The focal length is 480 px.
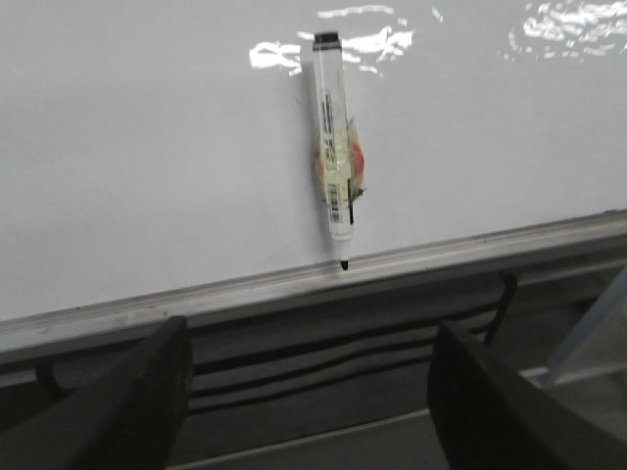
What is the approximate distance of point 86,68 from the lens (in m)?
0.254

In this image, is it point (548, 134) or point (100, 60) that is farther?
point (548, 134)

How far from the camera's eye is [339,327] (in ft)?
1.372

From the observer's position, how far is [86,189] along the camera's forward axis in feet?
0.879

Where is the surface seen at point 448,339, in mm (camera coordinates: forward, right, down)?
(104, 29, 26)

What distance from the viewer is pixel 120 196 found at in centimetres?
27.2

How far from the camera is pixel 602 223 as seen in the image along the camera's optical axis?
33.4 centimetres

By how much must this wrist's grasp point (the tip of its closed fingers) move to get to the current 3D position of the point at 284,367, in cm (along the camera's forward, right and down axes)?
(32.2, -2.6, 10.5)

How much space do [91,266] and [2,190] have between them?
61mm

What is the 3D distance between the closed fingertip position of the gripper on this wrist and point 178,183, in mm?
184

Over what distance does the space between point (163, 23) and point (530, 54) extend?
0.213m

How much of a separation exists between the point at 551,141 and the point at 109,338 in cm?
30.2

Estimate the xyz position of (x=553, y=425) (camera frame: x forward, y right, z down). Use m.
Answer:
(0.074, 0.036, 0.032)

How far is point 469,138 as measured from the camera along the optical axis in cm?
30.1

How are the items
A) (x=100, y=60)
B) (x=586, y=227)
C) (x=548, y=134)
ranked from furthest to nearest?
(x=586, y=227)
(x=548, y=134)
(x=100, y=60)

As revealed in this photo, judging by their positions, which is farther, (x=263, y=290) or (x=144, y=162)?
(x=263, y=290)

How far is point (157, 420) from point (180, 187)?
200mm

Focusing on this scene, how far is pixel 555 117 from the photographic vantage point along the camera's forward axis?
308mm

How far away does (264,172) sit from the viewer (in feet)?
0.929

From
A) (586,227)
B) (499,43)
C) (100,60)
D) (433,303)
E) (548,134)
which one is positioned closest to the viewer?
(100,60)

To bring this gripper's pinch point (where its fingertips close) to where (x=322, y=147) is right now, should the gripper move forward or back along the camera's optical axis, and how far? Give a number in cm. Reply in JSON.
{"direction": "forward", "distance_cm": 14.6}

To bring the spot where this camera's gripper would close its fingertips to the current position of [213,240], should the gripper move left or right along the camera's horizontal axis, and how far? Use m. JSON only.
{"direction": "left", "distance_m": 0.060}

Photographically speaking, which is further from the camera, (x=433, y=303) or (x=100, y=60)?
(x=433, y=303)

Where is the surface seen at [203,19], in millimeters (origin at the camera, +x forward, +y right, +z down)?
(258, -59, -104)

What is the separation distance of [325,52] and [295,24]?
1.33 inches

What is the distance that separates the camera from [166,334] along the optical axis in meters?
0.101

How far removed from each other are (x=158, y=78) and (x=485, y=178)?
0.206m
